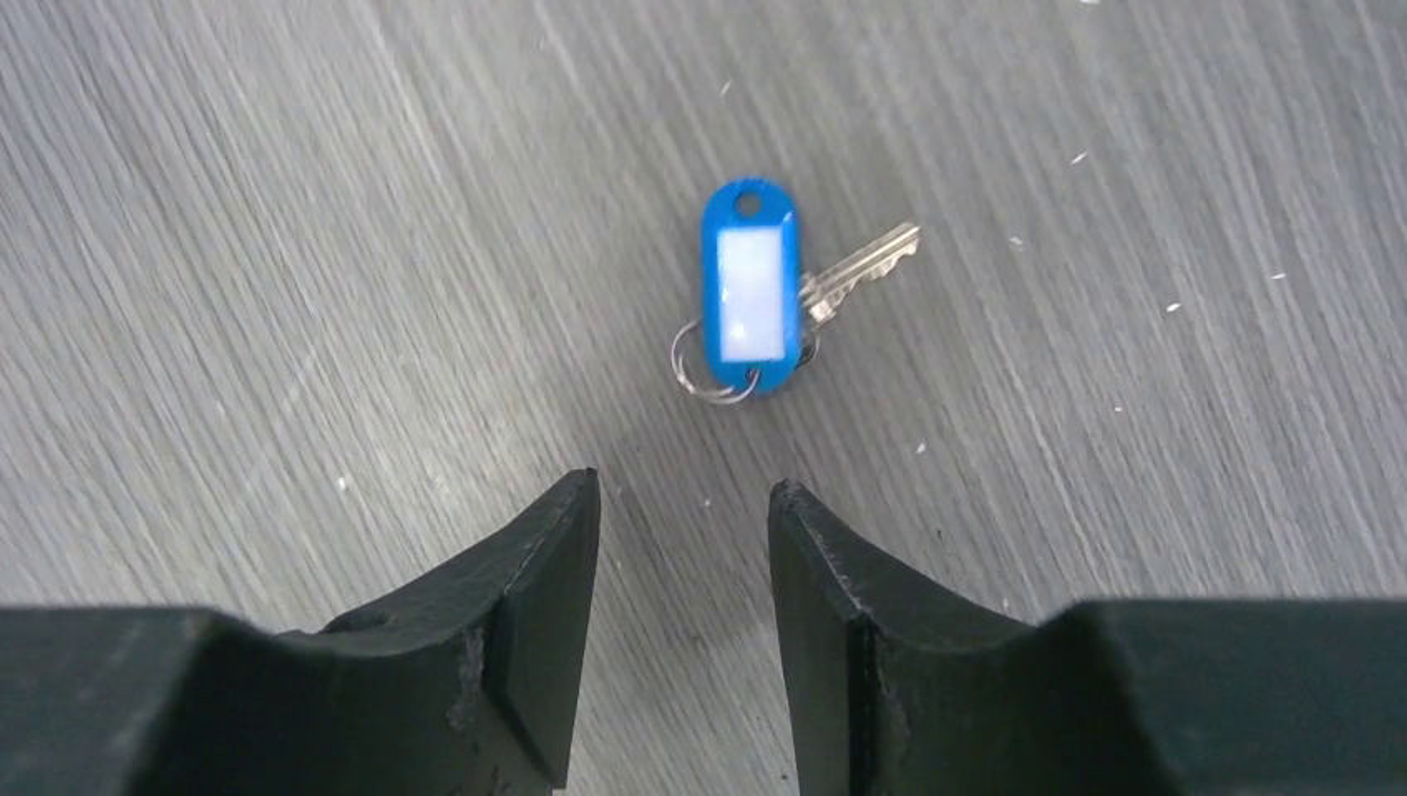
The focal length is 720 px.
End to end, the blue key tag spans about 0.048 meters.
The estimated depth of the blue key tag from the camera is 0.157 meters.
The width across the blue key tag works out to 0.021 meters.
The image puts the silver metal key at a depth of 0.168 meters.
